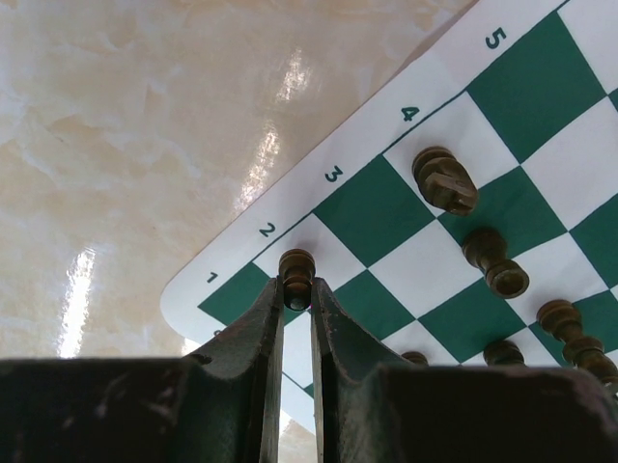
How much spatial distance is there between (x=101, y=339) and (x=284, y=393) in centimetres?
10.3

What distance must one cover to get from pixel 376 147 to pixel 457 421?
127 millimetres

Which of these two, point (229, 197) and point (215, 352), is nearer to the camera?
point (215, 352)

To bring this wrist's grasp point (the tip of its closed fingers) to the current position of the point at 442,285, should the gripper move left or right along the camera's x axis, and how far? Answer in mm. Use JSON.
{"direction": "right", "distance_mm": 64}

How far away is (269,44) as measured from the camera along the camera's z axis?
5.35 inches

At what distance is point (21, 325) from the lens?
0.661 ft

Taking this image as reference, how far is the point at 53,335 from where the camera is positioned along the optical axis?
0.666 ft

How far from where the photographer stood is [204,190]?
0.530 feet

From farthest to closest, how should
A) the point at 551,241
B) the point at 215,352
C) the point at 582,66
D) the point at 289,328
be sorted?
the point at 289,328 > the point at 551,241 > the point at 582,66 > the point at 215,352

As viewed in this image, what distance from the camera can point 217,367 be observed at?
0.216 ft

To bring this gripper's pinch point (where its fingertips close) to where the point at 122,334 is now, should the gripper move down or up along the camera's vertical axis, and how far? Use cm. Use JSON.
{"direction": "down", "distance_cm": 3.3}

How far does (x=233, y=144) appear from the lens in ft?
0.499

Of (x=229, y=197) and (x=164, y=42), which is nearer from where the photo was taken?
(x=164, y=42)

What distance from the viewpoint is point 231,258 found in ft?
0.567

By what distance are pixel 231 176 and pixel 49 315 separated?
0.130 meters

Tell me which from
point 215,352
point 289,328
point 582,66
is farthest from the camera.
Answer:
point 289,328

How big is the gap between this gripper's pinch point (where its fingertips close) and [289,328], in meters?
0.047

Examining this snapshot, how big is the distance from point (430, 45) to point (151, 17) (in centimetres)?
10.0

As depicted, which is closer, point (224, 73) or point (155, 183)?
point (224, 73)

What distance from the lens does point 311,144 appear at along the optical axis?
150mm

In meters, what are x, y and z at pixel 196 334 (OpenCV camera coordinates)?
(-0.058, 0.051, 0.193)

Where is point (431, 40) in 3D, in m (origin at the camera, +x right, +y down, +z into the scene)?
(0.043, -0.068, 0.132)

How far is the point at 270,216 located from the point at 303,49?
67 millimetres

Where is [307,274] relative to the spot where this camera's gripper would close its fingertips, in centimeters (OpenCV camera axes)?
(0.3, -0.4, 0.6)

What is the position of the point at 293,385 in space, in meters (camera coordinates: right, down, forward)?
(-0.009, 0.082, 0.204)

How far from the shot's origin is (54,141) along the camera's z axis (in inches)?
6.18

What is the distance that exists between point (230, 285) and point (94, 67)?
0.346 ft
